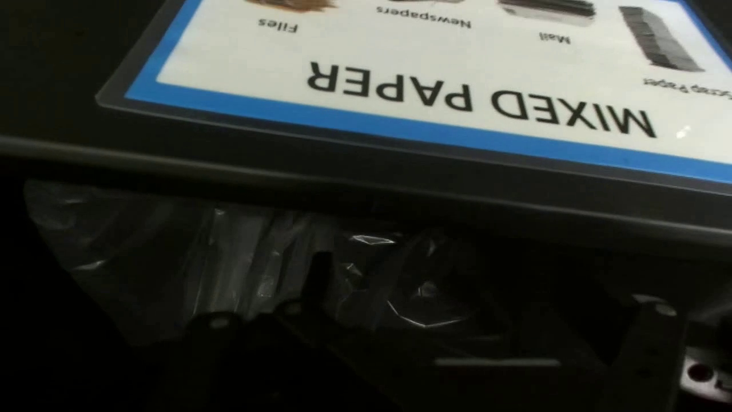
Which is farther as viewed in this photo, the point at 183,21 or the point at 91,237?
the point at 91,237

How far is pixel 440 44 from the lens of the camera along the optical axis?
19.5 cm

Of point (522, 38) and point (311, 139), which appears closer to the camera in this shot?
point (311, 139)

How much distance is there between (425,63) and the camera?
18.4 centimetres

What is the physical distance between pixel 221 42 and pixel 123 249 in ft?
0.487

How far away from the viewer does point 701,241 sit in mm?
153

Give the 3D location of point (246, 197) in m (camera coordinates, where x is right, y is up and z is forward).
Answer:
(-0.042, 0.004, 0.144)

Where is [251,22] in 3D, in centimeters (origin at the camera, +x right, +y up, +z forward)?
(-5.1, 8.1, 18.3)

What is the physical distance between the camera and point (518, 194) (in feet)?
0.481

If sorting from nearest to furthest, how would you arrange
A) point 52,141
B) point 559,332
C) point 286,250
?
point 52,141
point 559,332
point 286,250

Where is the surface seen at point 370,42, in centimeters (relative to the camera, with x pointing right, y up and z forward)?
(0.1, 7.4, 18.7)

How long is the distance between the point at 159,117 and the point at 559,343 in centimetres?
35.4

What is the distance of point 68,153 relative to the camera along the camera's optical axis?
5.24 inches

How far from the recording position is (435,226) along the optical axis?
151mm

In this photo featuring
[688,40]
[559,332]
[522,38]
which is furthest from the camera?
[559,332]

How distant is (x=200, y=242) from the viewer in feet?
1.217

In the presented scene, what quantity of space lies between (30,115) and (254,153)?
0.073 m

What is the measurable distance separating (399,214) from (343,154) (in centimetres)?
2.9

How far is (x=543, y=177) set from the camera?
0.502 ft

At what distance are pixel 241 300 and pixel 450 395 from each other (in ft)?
1.301

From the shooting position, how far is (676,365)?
0.281 ft

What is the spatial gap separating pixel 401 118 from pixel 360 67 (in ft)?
0.107

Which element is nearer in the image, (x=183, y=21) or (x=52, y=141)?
(x=52, y=141)
